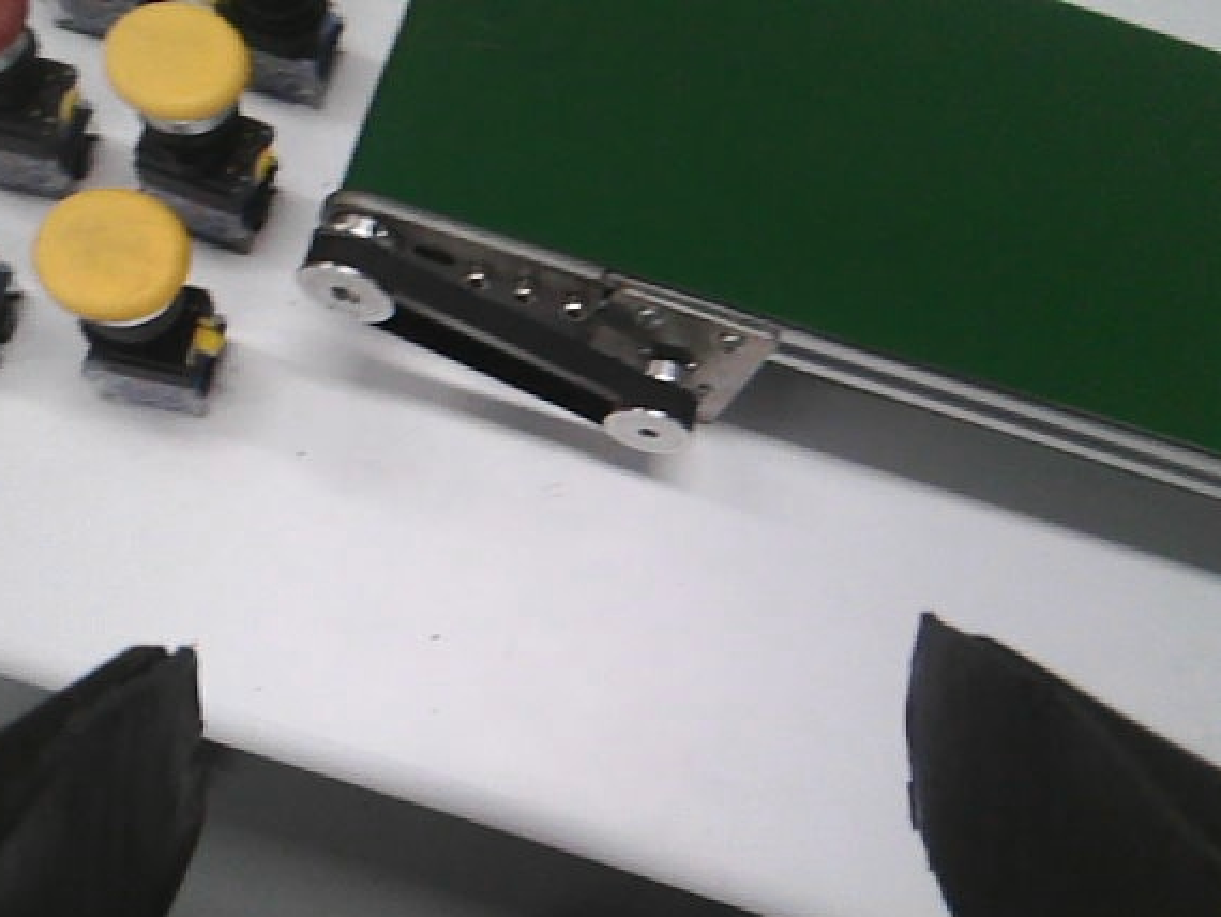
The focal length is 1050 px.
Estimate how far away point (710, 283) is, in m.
0.295
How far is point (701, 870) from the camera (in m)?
0.312
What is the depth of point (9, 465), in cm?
32.2
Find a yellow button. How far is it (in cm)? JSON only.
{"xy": [112, 247], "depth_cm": 26.9}
